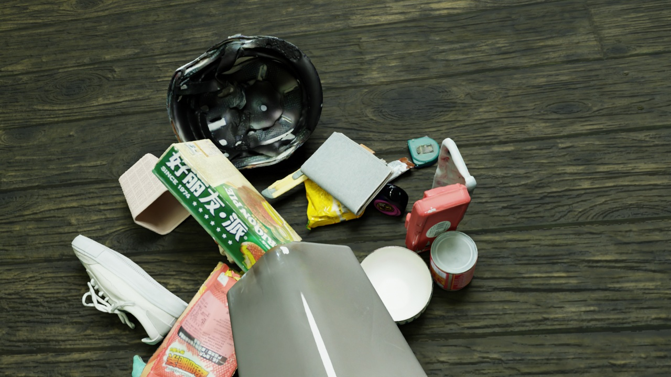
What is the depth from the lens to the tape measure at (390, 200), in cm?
81.0
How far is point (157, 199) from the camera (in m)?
0.829
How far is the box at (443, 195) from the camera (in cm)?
71.4
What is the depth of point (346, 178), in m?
0.794
